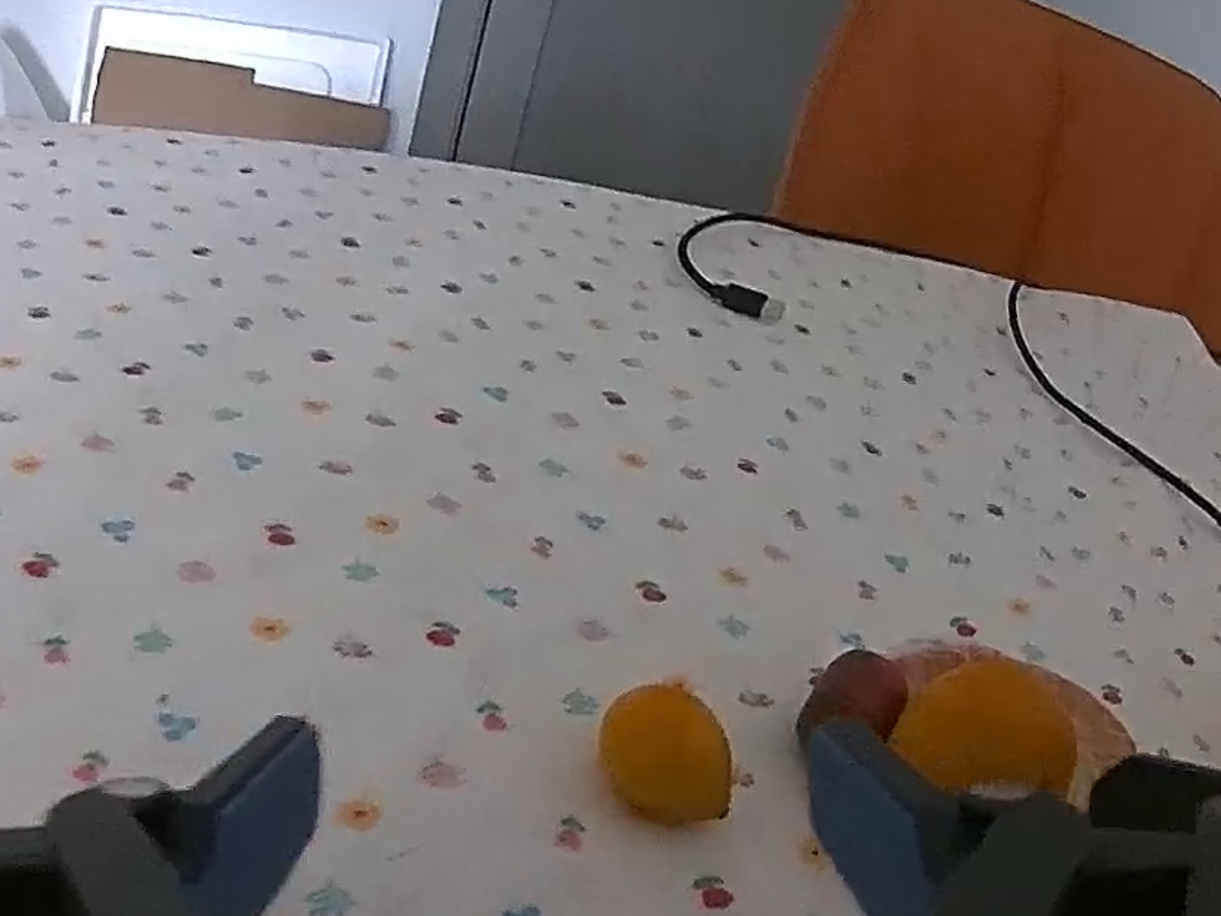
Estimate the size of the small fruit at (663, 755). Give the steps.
Physical span ≈ 2.9 cm
Opposite edges: (649, 685), (679, 828)
Apparent span = √((679 - 649)² + (828 - 685)²) = 146 px
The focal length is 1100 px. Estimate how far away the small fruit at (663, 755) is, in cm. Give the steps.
Depth = focal length · physical span / apparent span = 1100 · 2.9 / 146 = 21.8 cm
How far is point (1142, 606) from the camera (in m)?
0.32
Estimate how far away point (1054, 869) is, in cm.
8.2
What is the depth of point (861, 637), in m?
0.28
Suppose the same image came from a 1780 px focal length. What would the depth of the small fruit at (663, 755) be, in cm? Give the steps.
Depth = focal length · physical span / apparent span = 1780 · 2.9 / 146 = 35.4 cm
